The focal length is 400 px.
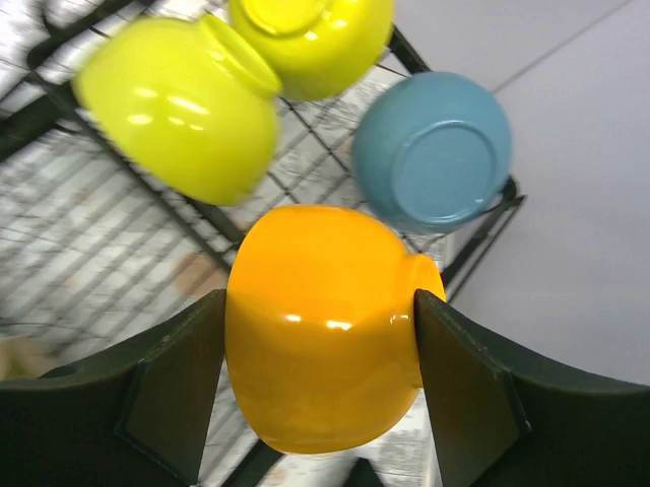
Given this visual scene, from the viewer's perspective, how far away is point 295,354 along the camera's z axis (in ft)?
0.437

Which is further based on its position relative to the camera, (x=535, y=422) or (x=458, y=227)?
(x=458, y=227)

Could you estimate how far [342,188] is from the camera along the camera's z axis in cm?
39.5

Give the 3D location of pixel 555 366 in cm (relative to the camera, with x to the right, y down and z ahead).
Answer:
(4.6, 2.4, 7.9)

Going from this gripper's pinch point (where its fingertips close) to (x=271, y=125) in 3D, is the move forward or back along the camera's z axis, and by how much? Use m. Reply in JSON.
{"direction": "forward", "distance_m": 0.063}

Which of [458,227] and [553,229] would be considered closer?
[458,227]

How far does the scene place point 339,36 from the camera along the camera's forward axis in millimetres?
234

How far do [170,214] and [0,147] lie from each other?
0.136m

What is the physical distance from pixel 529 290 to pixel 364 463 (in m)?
0.214

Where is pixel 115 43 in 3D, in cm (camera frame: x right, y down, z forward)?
(-10.0, -9.7, 18.7)

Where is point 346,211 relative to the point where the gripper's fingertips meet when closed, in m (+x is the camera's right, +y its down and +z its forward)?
(0.010, -0.034, 0.013)

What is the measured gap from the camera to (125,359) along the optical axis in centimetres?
8.2

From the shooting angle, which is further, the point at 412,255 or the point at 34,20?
the point at 34,20

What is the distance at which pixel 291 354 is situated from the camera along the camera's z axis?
13.3 centimetres

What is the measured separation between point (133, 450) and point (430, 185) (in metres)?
0.229

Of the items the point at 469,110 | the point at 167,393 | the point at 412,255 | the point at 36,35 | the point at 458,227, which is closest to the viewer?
the point at 167,393

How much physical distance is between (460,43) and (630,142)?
0.189m

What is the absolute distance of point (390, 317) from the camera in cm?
13.7

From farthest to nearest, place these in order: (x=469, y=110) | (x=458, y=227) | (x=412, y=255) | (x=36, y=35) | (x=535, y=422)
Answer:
(x=36, y=35), (x=458, y=227), (x=469, y=110), (x=412, y=255), (x=535, y=422)

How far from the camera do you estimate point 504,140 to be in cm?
25.8

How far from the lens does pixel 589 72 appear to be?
0.351m

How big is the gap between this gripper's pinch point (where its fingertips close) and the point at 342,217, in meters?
0.033

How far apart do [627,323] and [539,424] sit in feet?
0.948

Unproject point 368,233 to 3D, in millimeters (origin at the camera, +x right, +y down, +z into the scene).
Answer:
(16, -5, 154)

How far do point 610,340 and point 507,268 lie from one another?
0.390ft

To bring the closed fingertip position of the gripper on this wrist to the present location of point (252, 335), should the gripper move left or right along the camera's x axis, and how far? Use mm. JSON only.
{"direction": "left", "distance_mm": 23}

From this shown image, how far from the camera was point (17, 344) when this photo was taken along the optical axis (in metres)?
0.239
